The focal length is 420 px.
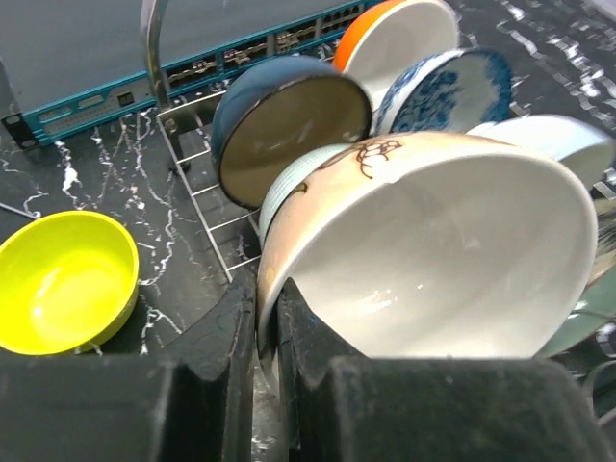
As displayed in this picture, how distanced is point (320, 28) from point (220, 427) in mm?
537

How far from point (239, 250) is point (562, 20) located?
21.63 inches

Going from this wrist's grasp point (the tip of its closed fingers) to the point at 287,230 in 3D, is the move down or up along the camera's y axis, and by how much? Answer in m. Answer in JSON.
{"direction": "up", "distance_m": 0.019}

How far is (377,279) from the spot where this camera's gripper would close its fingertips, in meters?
0.056

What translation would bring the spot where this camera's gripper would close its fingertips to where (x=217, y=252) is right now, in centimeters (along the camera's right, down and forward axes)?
(-6.3, -0.1, 20.4)

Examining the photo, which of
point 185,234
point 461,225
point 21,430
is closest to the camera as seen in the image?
point 21,430

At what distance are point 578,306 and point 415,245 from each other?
187 millimetres

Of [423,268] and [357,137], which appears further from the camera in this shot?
[357,137]

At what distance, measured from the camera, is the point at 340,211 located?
10.7 centimetres

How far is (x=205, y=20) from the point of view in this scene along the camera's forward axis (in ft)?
1.554

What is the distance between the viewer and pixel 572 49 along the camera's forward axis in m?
0.553

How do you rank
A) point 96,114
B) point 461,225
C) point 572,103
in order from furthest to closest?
1. point 572,103
2. point 96,114
3. point 461,225

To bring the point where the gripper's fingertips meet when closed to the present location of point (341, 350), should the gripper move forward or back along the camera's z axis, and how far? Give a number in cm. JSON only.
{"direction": "back", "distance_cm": 6.5}

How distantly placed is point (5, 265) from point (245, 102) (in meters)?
0.218

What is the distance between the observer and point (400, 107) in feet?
0.968

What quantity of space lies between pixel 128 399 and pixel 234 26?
51.0cm

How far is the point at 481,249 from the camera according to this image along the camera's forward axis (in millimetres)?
171

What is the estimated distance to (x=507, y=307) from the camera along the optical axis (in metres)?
0.173

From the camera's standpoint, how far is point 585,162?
0.846 ft

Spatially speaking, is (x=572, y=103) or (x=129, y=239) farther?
(x=572, y=103)

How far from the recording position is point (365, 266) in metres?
0.179

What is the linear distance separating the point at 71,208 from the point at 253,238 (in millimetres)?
176

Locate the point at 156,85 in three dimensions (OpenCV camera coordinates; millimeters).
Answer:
(-122, -117, 324)

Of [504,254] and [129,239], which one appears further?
[129,239]

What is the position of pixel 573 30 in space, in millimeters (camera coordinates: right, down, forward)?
(348, -264, 576)

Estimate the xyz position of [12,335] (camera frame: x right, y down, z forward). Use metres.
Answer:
(-0.206, 0.073, 0.271)

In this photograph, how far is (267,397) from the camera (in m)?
0.300
